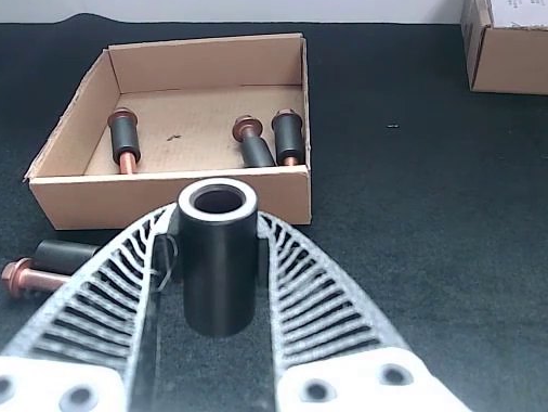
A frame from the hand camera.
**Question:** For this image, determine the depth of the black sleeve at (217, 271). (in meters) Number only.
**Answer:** 0.117

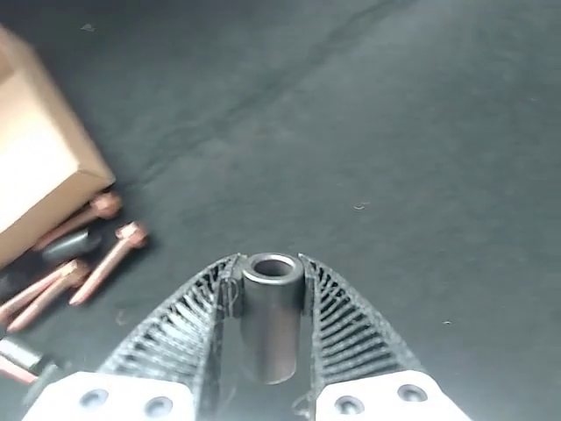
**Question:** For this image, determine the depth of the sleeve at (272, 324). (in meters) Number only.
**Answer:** 0.122

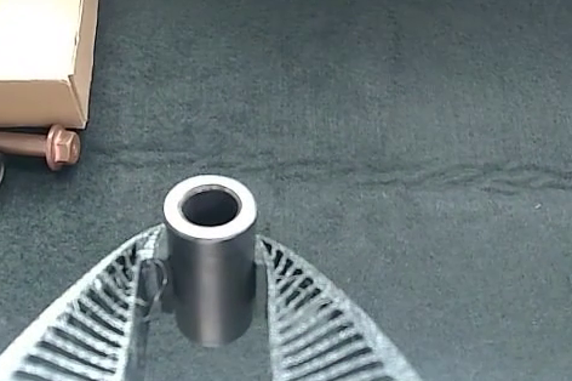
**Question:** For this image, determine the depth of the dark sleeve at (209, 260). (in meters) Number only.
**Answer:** 0.111

